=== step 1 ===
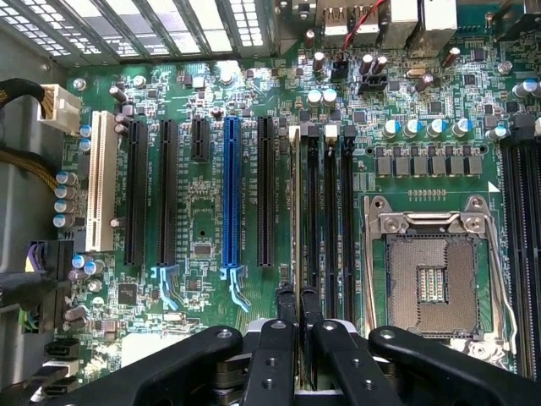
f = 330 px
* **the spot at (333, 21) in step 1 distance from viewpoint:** 19.4 cm.
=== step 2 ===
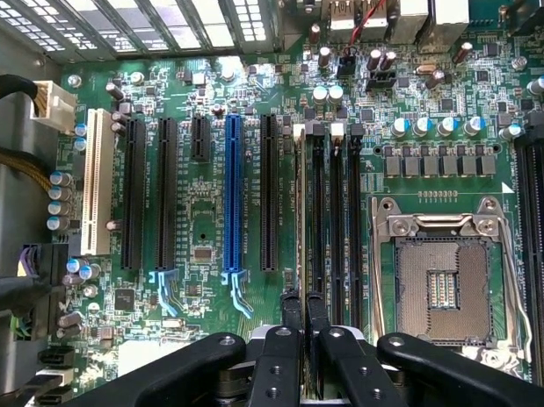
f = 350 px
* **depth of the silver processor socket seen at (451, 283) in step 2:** 18.6 cm.
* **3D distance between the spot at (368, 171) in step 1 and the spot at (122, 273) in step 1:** 16.4 cm.
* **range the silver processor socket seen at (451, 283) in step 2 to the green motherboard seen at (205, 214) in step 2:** 14.4 cm.
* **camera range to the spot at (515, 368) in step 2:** 17.8 cm.
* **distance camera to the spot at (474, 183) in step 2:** 19.2 cm.
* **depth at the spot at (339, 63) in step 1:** 19.3 cm.
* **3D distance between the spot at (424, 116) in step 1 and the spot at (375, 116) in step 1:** 2.9 cm.
